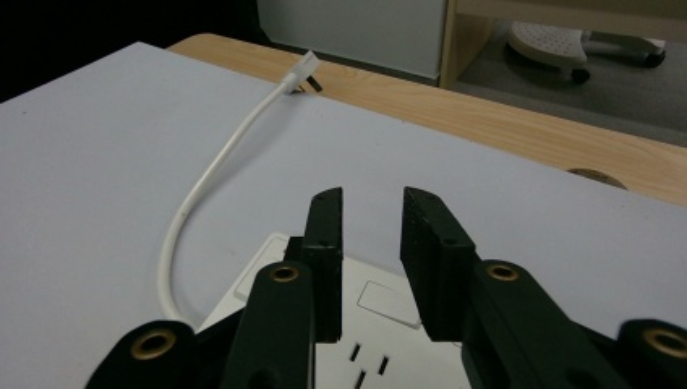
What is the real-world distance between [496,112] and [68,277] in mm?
361

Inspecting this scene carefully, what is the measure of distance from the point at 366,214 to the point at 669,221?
7.12 inches

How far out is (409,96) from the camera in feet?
1.193

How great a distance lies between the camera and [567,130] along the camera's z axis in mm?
308

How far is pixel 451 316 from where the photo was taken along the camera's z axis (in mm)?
80

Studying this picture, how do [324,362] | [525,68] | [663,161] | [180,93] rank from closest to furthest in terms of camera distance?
[324,362] → [663,161] → [180,93] → [525,68]

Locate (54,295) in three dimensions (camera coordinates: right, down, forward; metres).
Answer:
(-0.171, 0.060, 0.206)

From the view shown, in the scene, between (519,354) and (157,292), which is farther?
(157,292)

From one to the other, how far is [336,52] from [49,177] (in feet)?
4.689

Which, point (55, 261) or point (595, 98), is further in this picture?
point (595, 98)

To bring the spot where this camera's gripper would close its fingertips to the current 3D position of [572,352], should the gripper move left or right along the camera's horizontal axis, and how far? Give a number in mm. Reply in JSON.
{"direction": "right", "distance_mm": 25}

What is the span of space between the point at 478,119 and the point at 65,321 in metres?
0.343

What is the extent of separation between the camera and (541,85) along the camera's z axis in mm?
1438

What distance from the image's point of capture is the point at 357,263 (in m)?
0.176

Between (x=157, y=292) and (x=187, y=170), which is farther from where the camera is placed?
(x=187, y=170)

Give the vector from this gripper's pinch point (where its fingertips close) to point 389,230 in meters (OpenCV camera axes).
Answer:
(0.020, 0.016, 0.108)

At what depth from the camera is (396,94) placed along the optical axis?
36.7cm

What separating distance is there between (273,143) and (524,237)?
19.8 centimetres

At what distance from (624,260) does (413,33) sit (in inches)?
51.93

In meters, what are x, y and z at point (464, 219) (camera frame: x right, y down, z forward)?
(0.076, 0.016, 0.222)

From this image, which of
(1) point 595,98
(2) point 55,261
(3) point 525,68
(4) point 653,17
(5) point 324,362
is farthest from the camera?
(3) point 525,68

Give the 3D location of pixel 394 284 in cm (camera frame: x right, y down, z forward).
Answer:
(2.4, 4.3, 16.6)

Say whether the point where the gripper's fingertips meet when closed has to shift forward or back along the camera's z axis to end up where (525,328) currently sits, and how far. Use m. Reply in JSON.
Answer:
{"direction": "back", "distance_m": 0.057}

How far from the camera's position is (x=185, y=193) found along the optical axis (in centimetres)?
25.9

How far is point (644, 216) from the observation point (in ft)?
0.698

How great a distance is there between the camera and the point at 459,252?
0.247ft

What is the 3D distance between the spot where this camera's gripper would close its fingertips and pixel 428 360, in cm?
7.2
